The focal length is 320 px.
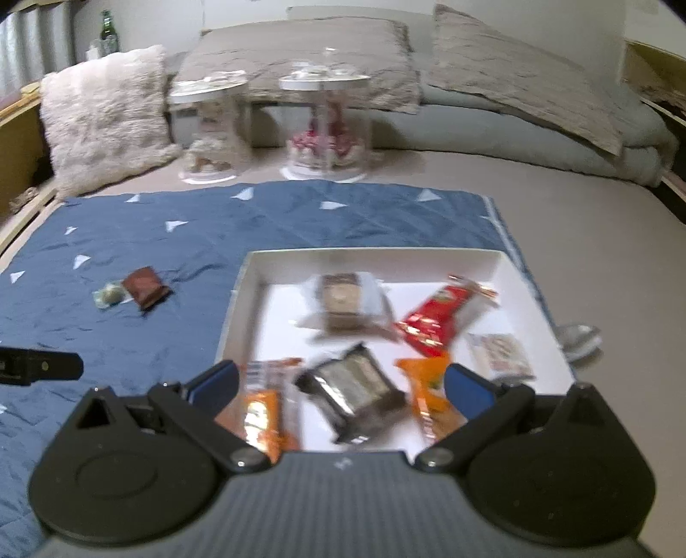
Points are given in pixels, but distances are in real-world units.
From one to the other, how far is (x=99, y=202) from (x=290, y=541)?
0.766 m

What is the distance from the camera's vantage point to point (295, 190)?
1.772ft

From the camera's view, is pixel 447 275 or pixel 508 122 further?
pixel 508 122

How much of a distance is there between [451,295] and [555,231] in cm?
37.6

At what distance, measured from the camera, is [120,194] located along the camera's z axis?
0.561 meters

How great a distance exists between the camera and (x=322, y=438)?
258 mm

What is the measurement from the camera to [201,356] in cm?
32.0

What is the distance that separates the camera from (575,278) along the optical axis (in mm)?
433

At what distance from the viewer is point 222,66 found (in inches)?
25.48

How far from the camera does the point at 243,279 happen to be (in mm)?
337

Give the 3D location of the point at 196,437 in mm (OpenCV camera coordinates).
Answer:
(-33, 33, 61)

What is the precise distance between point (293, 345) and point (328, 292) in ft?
0.219

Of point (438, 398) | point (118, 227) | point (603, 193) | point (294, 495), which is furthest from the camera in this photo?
point (603, 193)

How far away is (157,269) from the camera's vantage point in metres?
0.411

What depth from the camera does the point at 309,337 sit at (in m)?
0.337

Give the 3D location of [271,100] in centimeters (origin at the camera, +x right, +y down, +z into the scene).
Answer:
(-19.1, -50.6, 71.4)

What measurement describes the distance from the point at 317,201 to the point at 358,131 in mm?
223

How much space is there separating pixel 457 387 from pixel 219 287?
0.347m

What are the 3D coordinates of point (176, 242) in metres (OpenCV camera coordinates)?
(-0.265, -0.080, 0.452)

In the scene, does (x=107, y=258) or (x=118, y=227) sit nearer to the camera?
(x=107, y=258)

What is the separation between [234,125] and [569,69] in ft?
3.623

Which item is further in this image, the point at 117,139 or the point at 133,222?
the point at 117,139

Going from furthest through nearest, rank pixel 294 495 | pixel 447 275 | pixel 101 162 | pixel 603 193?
pixel 603 193 → pixel 101 162 → pixel 447 275 → pixel 294 495
